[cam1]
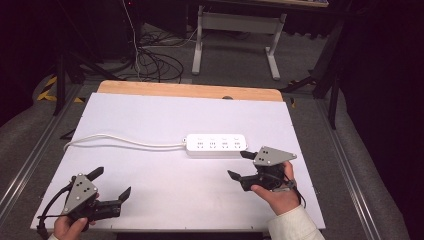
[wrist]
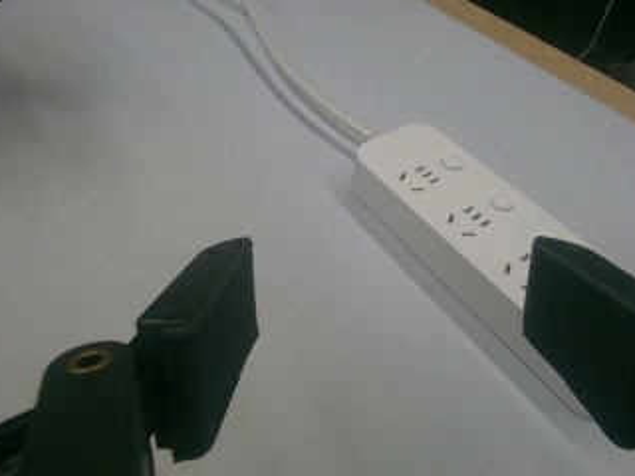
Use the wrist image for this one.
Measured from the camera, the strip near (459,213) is 24.2 centimetres away.
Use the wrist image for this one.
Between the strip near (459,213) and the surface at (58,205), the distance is 24.4 centimetres.
